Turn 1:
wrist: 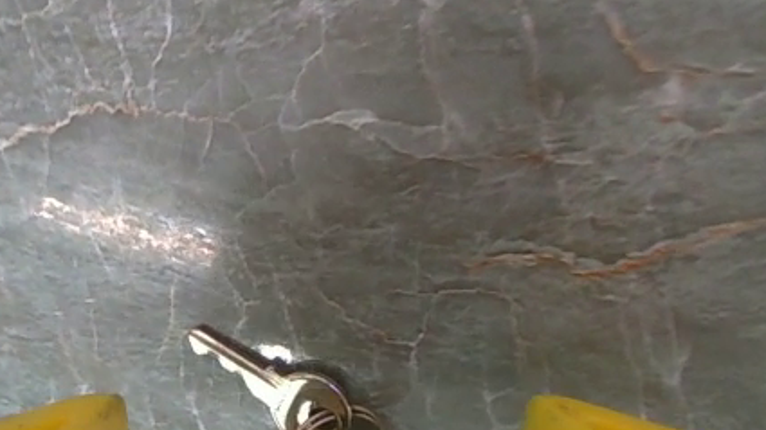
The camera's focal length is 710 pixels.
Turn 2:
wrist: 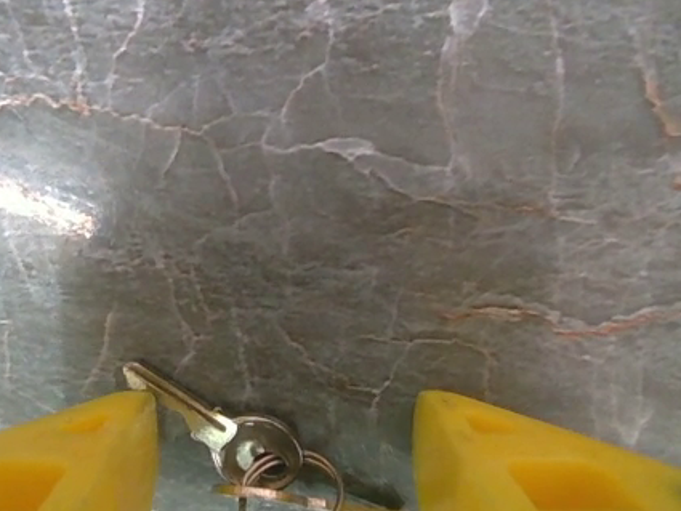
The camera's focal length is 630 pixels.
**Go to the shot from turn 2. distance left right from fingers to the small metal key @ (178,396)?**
Approximately 1.6cm to the left.

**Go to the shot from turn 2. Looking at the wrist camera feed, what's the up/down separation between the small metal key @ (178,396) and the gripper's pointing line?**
Target offset 0.4cm up.

